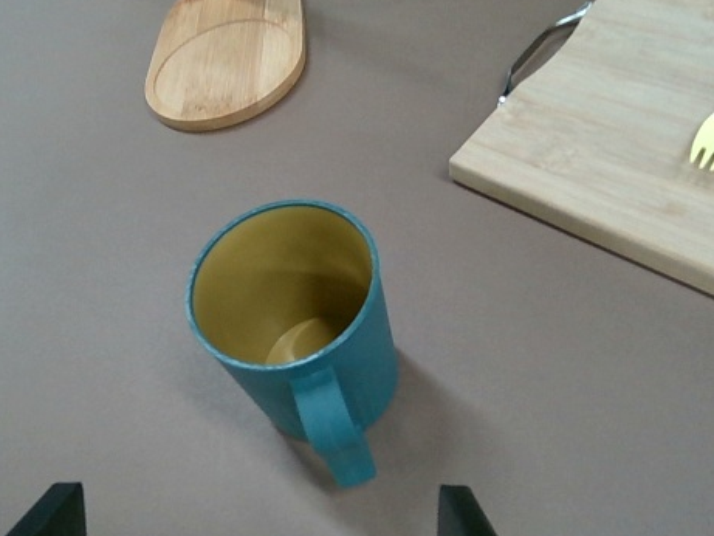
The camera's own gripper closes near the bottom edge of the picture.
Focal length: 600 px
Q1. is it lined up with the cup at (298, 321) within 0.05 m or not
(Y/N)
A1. Y

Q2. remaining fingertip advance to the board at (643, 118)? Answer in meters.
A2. approximately 0.193 m

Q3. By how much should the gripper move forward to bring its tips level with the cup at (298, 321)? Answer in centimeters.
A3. approximately 17.2 cm

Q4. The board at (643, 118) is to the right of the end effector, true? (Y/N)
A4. Y

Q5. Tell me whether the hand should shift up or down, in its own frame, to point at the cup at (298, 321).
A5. up

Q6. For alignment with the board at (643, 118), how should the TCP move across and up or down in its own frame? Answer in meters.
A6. 0.208 m right; 0.147 m up

